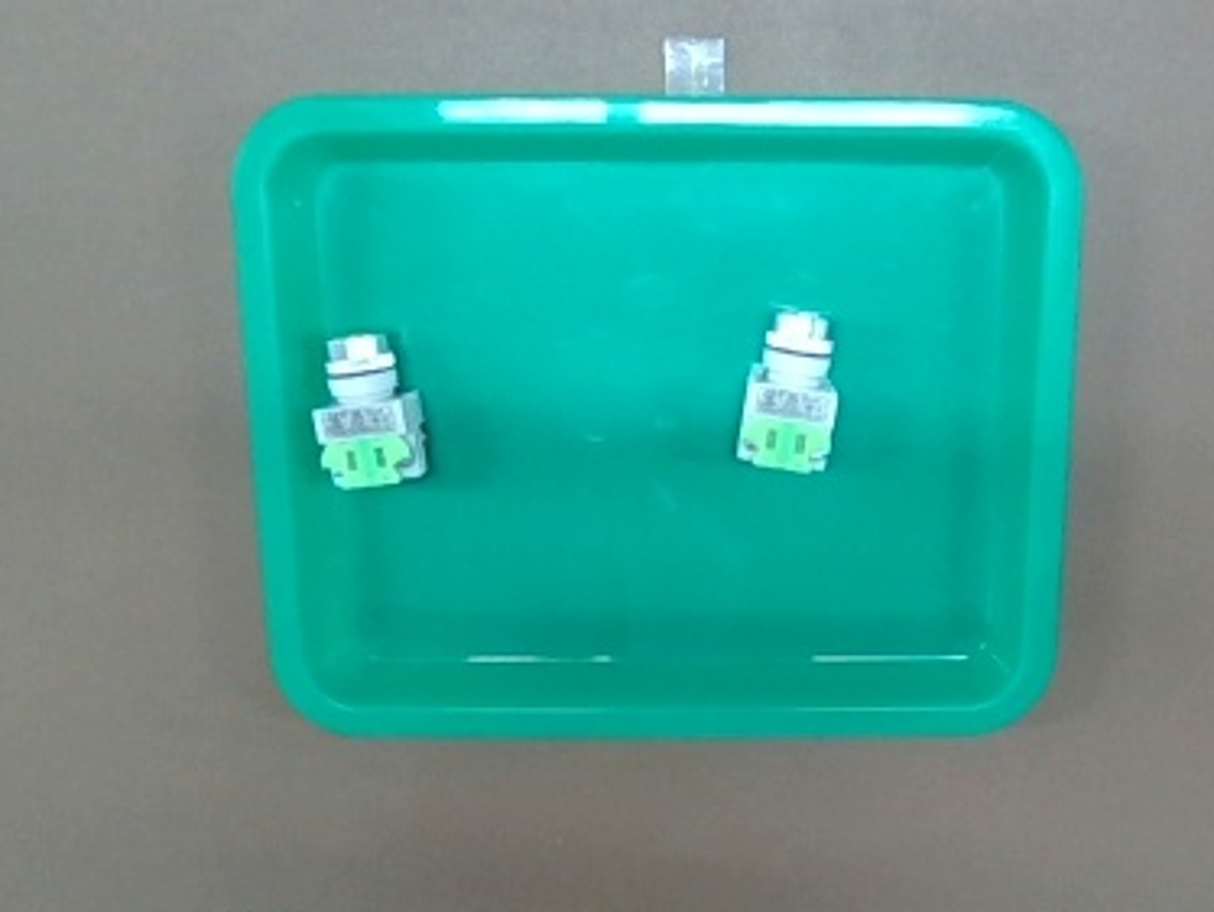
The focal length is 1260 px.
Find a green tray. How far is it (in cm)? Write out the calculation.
Location: (572, 267)
Endpoints: (251, 415), (1069, 415)
Size in pixels = 1069 - 251 = 818 px
Real size ≈ 33.0 cm
Depth = focal length * real size / size in pixels = 1260 * 33.0 / 818 = 50.8 cm
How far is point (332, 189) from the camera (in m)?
0.515
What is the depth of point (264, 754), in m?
0.568
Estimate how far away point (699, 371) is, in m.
0.534
